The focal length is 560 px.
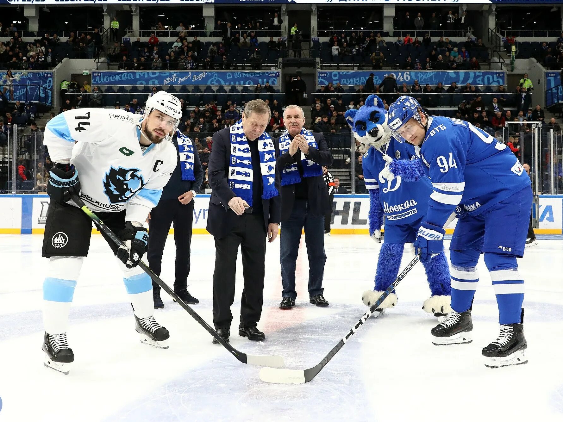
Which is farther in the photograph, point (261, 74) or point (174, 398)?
point (261, 74)

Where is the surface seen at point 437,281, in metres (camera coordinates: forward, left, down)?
(3.90, -1.08, 0.49)

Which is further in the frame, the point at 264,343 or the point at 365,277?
the point at 365,277

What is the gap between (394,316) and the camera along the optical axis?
158 inches

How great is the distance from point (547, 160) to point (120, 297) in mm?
8527

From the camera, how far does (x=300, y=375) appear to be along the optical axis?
8.25 ft

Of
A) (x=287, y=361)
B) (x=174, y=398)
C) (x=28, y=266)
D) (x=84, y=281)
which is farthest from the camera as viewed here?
(x=28, y=266)

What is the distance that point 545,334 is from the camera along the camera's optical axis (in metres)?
3.43

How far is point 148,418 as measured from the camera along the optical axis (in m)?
2.11

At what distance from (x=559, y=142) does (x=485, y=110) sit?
5.32 meters

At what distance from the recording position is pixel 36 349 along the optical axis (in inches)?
121

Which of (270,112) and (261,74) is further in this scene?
(261,74)

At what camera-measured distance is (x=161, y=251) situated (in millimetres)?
4307

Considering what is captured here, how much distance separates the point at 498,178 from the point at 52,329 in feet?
7.73

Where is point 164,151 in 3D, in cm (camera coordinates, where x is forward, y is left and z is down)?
(299, 63, -32)

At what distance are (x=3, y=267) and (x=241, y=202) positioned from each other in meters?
4.45

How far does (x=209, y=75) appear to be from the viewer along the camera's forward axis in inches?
700

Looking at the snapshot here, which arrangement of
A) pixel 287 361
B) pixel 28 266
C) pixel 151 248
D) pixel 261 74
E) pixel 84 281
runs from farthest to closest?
pixel 261 74, pixel 28 266, pixel 84 281, pixel 151 248, pixel 287 361

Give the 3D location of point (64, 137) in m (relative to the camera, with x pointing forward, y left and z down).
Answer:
(2.73, 1.06, -0.36)

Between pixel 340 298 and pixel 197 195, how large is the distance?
264 inches

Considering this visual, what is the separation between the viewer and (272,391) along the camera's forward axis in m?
2.42

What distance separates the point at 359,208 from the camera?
35.8 ft

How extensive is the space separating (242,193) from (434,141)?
3.74ft
